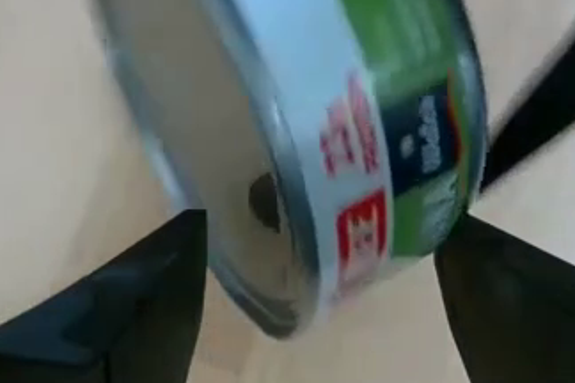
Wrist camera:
my fingertips and the green-labelled tin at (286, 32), less than 20 mm apart?
=> no
